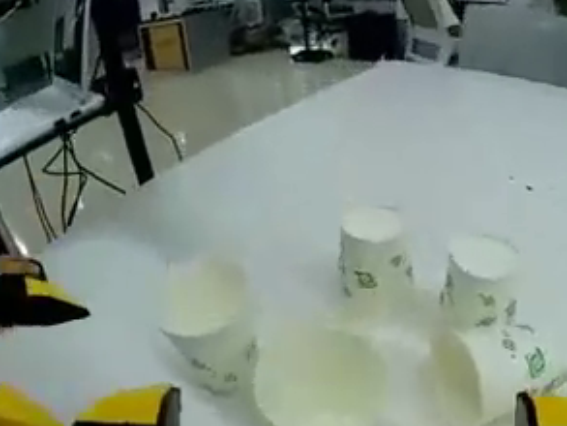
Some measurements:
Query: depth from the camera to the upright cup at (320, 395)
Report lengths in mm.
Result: roughly 196 mm
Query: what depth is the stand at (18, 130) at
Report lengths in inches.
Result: roughly 19.5 in
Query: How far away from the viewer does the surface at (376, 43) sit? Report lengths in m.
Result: roughly 3.976 m
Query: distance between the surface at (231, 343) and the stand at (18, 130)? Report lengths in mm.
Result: roughly 471 mm
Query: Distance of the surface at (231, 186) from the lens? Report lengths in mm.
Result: roughly 580 mm
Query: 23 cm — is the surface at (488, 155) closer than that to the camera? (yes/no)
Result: no
